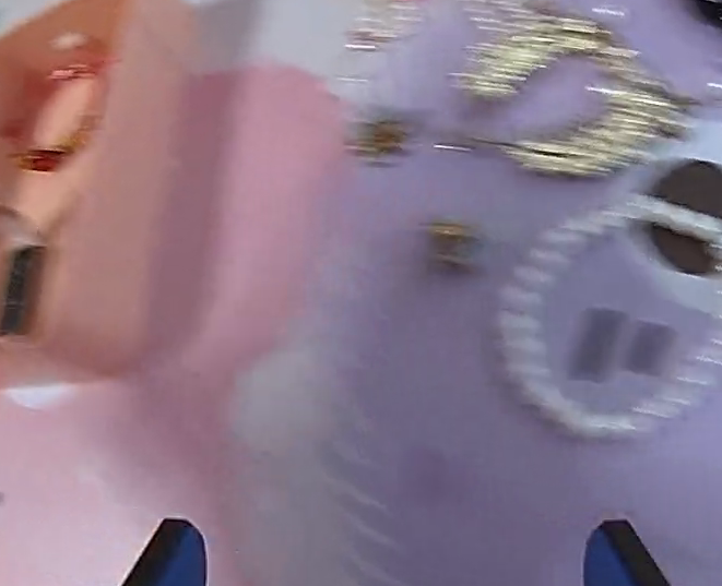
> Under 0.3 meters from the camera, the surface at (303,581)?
Yes.
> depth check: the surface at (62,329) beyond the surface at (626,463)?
Yes.
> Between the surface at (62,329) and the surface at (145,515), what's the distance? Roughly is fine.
0.07 meters.
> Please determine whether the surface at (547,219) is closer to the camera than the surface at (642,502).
No.
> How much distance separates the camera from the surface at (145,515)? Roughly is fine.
0.22 meters.
